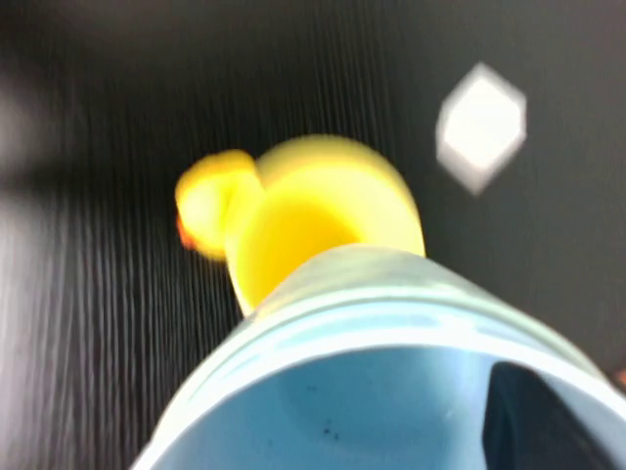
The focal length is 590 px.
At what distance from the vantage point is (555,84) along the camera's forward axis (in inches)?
15.79

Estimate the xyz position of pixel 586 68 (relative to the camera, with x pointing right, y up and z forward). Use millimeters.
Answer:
(191, 118, 406)

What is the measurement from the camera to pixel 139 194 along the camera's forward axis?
14.11 inches

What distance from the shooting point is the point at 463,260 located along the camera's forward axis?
0.36 m

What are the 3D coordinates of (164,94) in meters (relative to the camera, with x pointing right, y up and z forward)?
(-0.088, 0.093, 0.375)

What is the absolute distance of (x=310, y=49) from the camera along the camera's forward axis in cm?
40.0

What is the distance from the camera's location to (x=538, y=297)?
36.0 centimetres

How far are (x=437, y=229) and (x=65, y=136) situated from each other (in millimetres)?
237

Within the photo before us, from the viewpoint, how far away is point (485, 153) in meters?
0.38

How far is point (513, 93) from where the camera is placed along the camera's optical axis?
39.7 cm

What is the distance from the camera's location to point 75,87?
1.222ft

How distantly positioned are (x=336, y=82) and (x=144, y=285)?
179 millimetres

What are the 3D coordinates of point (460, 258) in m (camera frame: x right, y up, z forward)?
(0.096, -0.011, 0.365)

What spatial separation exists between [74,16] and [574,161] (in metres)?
0.34

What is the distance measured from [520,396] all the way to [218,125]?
0.30 m

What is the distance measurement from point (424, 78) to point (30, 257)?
272mm

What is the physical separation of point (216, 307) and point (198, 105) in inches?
5.11

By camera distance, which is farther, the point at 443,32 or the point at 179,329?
the point at 443,32

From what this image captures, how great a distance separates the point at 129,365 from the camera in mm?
337

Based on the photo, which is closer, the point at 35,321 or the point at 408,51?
the point at 35,321
